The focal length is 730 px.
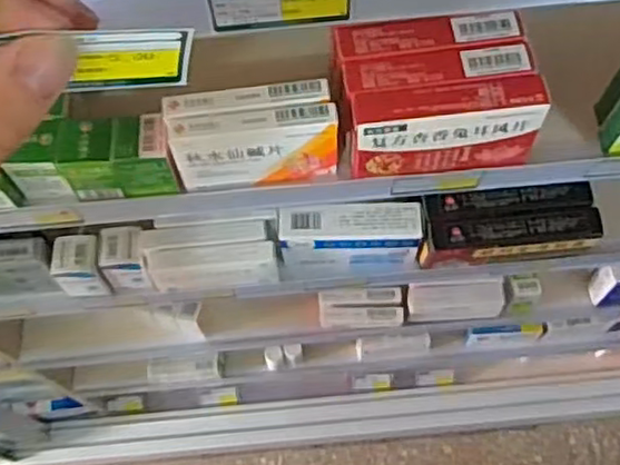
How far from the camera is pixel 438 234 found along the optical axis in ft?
2.26

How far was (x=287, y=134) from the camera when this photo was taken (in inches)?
19.68

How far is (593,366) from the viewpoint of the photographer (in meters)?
1.42

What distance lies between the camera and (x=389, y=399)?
56.97 inches

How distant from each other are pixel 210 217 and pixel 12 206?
0.21 m

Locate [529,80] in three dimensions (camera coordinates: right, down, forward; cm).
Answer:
(15.0, -10.4, 50.4)

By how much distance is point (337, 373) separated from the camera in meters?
1.35

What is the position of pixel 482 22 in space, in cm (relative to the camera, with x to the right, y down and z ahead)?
(12.2, -14.8, 51.9)

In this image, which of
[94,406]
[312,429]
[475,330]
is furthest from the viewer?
[312,429]

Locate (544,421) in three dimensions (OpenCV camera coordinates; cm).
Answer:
(47.2, 37.9, 147.5)

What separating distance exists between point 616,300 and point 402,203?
40.9 centimetres

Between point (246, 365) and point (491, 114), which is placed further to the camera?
point (246, 365)

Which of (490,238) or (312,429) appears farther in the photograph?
(312,429)

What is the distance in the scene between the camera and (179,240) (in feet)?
2.35

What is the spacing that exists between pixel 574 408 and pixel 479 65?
114.5 cm

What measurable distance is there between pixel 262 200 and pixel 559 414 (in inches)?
39.85

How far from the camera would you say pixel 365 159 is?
1.717 ft

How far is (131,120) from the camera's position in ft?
1.72

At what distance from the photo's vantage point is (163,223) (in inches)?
28.27

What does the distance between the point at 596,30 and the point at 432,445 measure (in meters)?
1.01

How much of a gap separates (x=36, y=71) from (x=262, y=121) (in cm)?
29.9

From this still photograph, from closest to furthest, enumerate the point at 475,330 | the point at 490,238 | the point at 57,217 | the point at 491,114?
the point at 491,114 < the point at 57,217 < the point at 490,238 < the point at 475,330

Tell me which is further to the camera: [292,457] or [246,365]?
[292,457]
